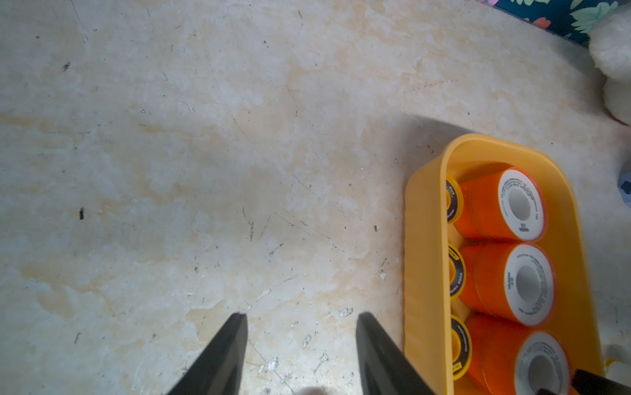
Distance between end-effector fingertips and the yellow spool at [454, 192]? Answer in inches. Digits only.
8.2

